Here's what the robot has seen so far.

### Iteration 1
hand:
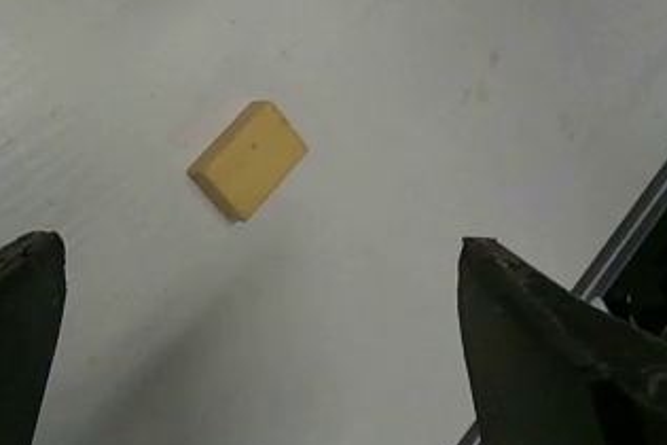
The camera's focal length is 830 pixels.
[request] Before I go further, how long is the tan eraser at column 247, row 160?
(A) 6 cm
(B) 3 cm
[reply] B

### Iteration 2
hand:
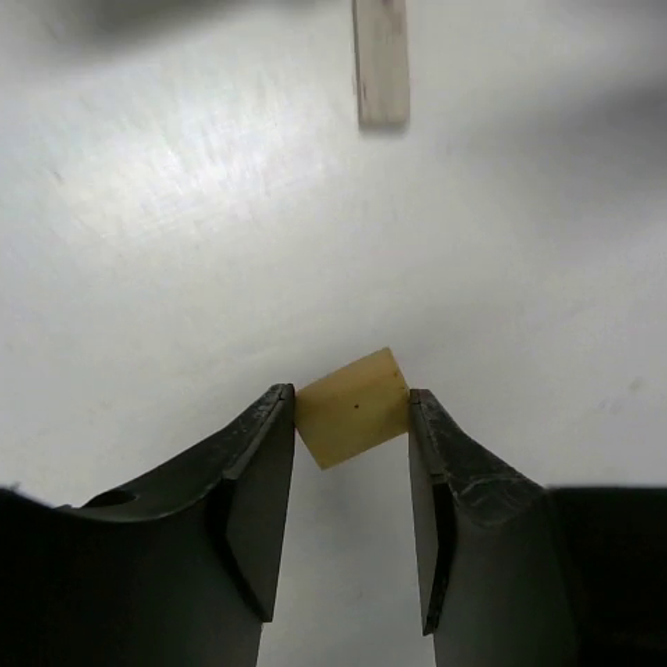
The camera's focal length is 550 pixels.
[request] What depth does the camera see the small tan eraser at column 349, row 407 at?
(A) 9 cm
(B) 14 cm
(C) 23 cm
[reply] B
